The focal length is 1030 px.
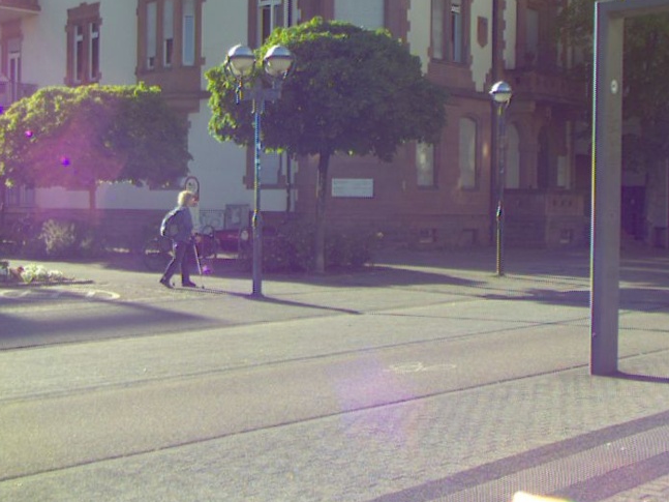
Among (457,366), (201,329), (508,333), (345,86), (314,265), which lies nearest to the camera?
(457,366)

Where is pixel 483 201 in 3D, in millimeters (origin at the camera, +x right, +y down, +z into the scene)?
(4569, -1560, 34273)

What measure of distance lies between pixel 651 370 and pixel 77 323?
21.4ft

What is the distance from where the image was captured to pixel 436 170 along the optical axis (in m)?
32.6

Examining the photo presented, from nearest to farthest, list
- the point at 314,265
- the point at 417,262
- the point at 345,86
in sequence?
1. the point at 345,86
2. the point at 314,265
3. the point at 417,262

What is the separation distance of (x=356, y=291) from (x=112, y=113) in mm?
10655

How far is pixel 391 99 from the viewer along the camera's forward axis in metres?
20.2

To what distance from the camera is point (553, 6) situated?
37086mm

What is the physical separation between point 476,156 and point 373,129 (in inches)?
477

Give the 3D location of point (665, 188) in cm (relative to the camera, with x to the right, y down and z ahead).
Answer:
(1066, -204, 3671)

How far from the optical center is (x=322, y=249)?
73.8ft

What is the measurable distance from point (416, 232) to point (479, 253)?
10.5 feet

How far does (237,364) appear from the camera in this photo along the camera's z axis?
8705mm

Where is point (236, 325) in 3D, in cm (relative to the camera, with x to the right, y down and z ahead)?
(-121, 87, 1250)

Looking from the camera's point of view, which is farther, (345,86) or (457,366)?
(345,86)

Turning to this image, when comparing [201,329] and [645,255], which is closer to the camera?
[201,329]

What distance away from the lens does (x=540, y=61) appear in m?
34.5

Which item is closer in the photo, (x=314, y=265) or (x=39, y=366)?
(x=39, y=366)

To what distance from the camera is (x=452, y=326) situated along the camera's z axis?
12.0m

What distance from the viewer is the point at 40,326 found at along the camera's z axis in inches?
463

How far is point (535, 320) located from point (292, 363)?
488 centimetres

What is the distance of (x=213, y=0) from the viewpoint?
108 feet

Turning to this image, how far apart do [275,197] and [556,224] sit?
8.88 metres
